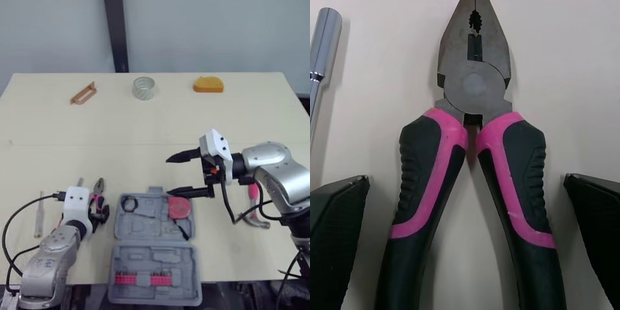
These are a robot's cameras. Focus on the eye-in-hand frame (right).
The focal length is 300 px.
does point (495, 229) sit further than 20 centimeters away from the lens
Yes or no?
No
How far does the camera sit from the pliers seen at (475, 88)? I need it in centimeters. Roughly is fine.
Around 10 centimeters
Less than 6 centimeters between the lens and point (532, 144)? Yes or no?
No
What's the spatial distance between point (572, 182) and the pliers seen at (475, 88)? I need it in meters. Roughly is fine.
Around 0.04 meters
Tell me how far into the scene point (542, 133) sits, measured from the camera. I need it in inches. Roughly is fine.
Around 4 inches
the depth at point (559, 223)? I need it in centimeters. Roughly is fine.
Around 10 centimeters
